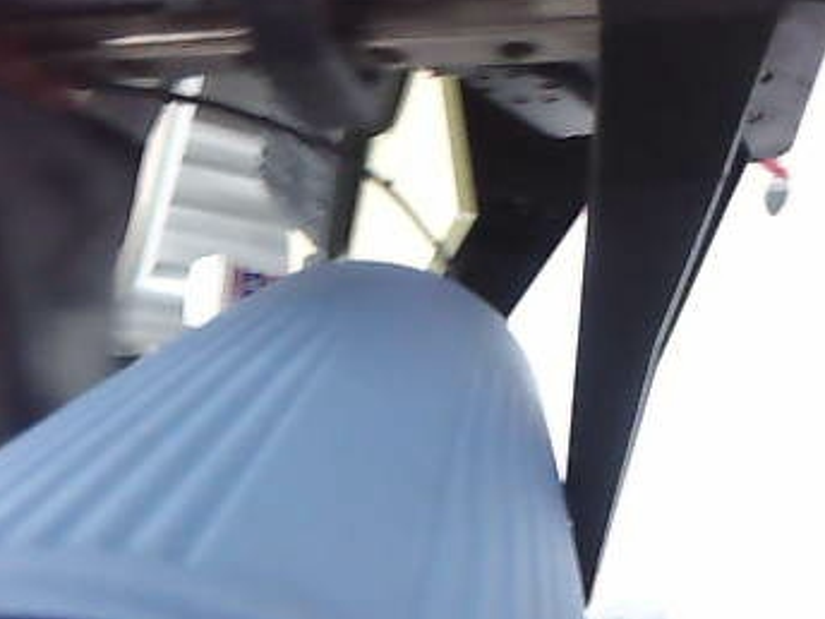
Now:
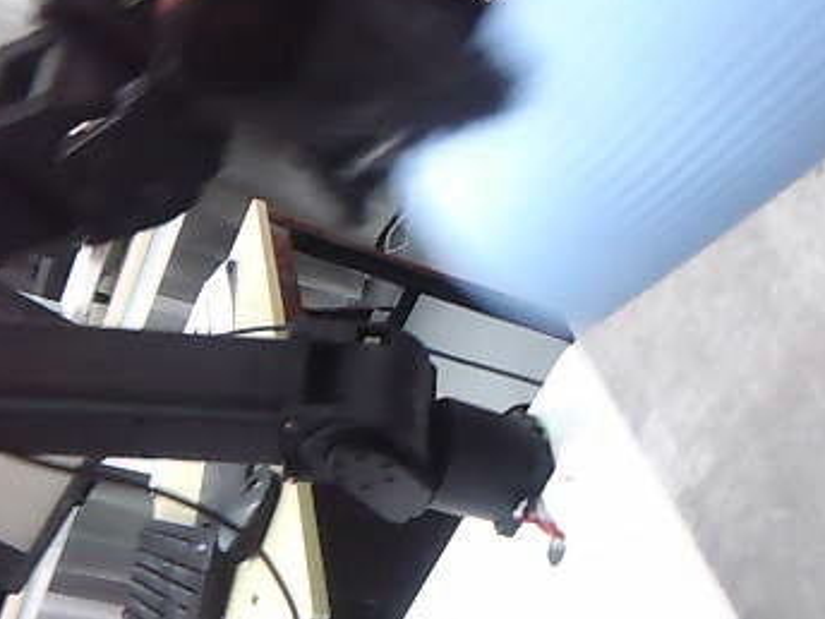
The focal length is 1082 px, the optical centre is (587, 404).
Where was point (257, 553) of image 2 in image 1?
[394, 126]
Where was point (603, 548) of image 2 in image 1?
out of view
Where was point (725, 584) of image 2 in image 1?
out of view
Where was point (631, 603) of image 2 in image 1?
out of view
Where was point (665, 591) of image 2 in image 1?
out of view
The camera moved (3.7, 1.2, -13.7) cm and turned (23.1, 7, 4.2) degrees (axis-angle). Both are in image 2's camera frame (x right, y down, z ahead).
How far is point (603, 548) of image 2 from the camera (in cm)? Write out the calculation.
Same point in image 1: out of view, so can't triangulate
Estimated depth ≈ 52.0 cm
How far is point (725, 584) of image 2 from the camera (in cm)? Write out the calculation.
Same point in image 1: out of view, so can't triangulate
Estimated depth ≈ 43.6 cm
